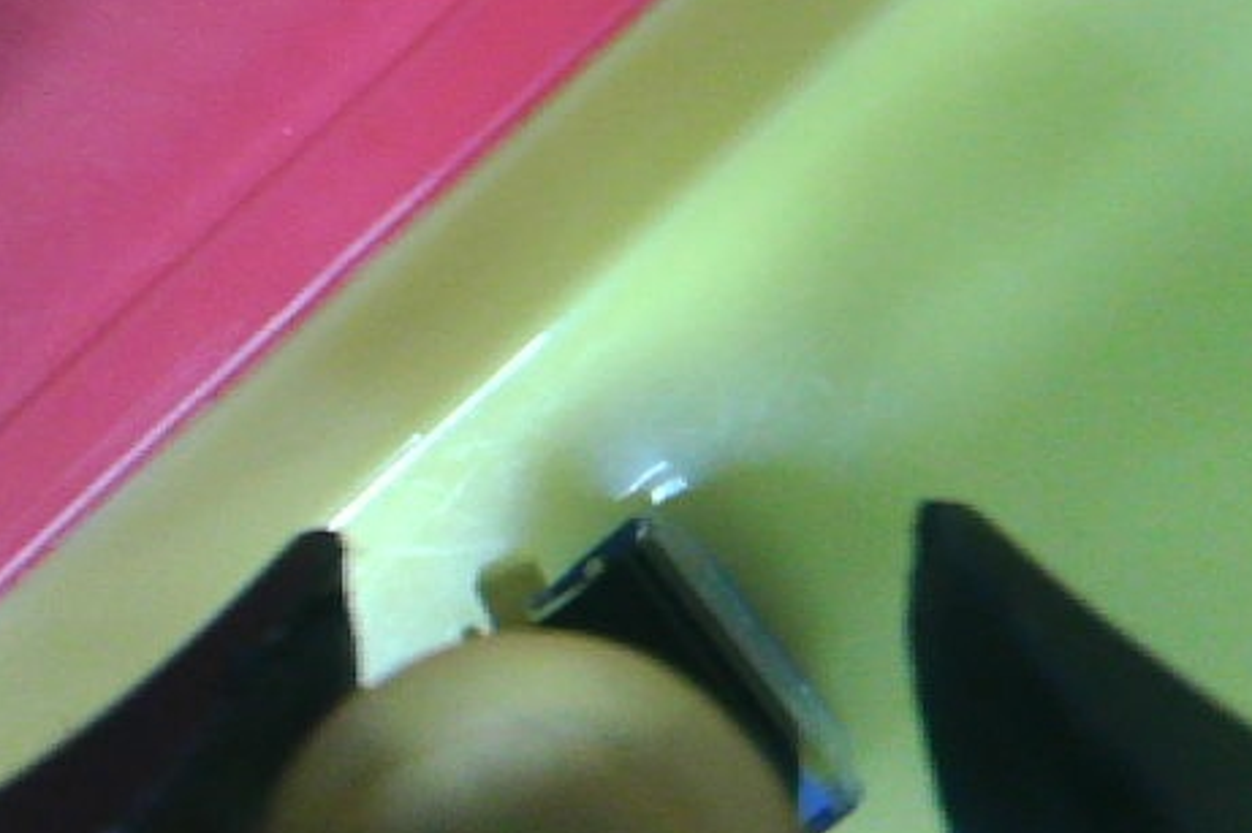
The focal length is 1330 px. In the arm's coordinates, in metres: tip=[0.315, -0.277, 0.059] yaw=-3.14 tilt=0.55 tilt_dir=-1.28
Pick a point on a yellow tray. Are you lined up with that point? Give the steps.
Yellow tray: at (1044, 180)
Going straight down, the gripper lands at: (655, 623)
Offset right in the picture ~ 0.039 m
Offset up in the picture ~ 0.045 m
Picture right, in the arm's axes = (cos(yaw), sin(yaw)) = (cos(-3.14), sin(-3.14)) = (-1.000, -0.002)
Picture up, in the arm's axes = (-sin(yaw), cos(yaw)) = (0.002, -1.000)
Move = offset right * picture right + offset up * picture up = 0.039 * (-1.000, -0.002) + 0.045 * (0.002, -1.000) = (-0.039, -0.045) m
New position = tip + move = (0.315, -0.277) + (-0.039, -0.045) = (0.276, -0.322) m
Length of the move = sqrt((-0.039)**2 + (-0.045)**2) = 0.060 m
Lined up (within 0.02 m)? 0.060 >= 0.02, so no
